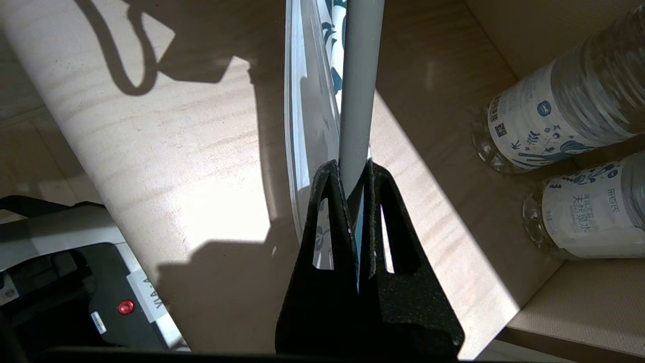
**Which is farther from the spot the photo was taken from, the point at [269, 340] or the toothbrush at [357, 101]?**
The point at [269, 340].

